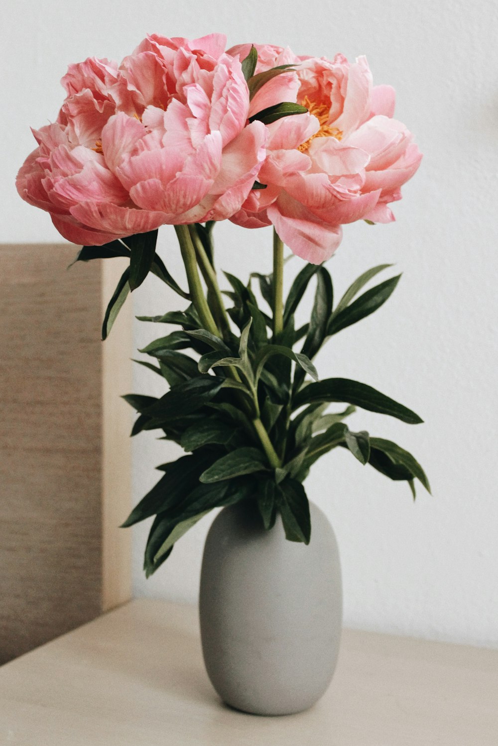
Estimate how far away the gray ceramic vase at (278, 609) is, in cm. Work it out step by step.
Endpoints: (251, 509), (251, 714)
True size ~ 16.0 cm
Size in the image = 714 - 509 = 205 px
Focal length ~ 690 px
Distance = focal length * true size / size in the image = 690 * 16.0 / 205 = 53.9 cm
